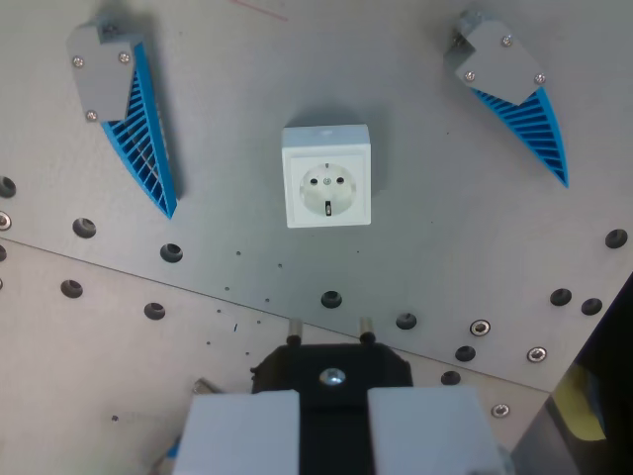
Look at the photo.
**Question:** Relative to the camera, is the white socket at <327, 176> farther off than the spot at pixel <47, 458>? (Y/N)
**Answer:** N

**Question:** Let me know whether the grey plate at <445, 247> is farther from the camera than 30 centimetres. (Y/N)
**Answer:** Y

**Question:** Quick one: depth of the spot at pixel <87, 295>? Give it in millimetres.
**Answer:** 513 millimetres from the camera.

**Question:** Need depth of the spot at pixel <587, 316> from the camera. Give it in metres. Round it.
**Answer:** It's 0.52 metres away.

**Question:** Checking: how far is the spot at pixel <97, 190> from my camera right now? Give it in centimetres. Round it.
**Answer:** The depth is 47 centimetres.

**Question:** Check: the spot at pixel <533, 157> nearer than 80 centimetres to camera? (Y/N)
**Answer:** Y

